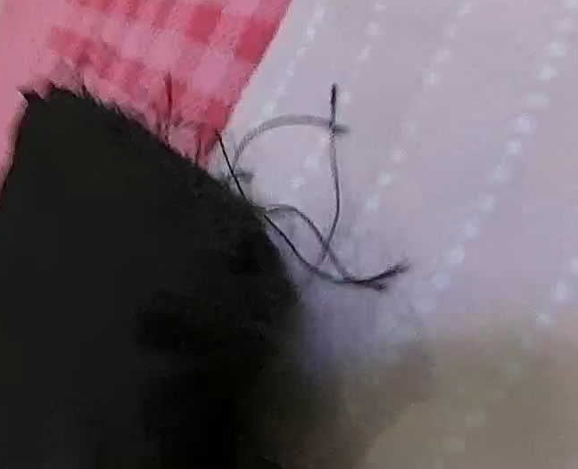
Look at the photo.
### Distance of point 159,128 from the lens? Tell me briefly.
Close to 0.168m.

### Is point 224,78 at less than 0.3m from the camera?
Yes

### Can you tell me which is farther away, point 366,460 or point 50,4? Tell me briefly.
Probably point 50,4.

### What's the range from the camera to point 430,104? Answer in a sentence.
I'd estimate 0.112m.

